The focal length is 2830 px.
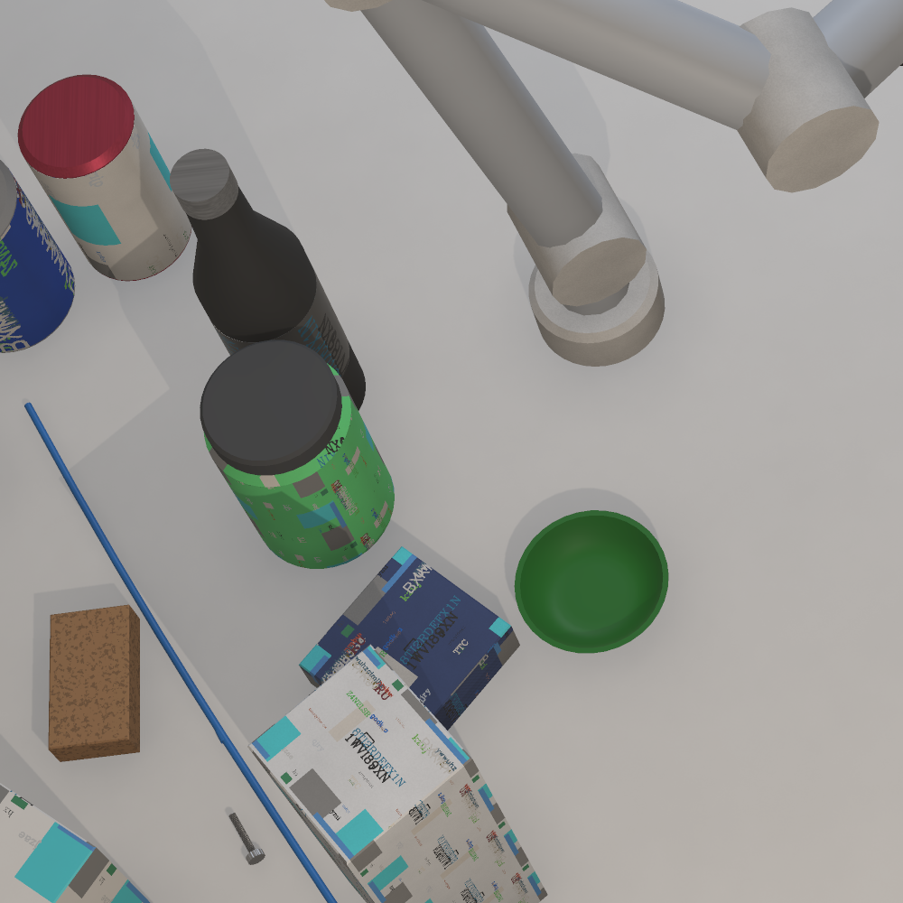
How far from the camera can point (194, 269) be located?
4.739ft

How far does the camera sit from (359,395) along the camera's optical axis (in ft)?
5.110

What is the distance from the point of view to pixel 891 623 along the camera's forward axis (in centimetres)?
144.6

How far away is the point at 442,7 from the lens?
3.978 feet

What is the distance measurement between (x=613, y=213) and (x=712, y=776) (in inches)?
11.49

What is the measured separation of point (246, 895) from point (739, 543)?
314 millimetres

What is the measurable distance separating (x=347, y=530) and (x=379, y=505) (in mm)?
25

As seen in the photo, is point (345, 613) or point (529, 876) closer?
point (529, 876)

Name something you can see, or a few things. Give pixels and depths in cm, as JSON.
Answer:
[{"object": "bottle", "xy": [256, 271], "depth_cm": 141.9}]

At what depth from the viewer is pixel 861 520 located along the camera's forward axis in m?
1.475

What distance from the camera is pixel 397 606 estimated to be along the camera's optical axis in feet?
4.836

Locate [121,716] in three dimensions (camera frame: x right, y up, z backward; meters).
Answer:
(-0.173, -0.139, -1.485)

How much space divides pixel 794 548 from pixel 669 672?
0.305ft

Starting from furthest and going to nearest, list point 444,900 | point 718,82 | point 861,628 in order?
point 861,628
point 444,900
point 718,82

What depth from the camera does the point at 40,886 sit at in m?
1.307

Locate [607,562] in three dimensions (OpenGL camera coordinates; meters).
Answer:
(0.082, -0.058, -1.488)

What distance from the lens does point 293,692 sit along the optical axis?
58.88 inches

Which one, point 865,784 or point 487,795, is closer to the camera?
point 487,795
